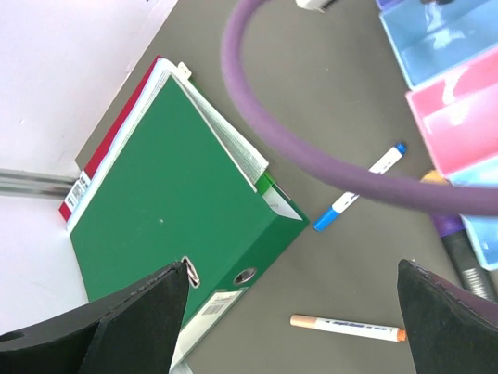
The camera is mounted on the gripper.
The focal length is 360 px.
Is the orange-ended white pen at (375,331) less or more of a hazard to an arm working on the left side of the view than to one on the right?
less
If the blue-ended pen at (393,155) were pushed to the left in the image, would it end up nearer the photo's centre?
yes
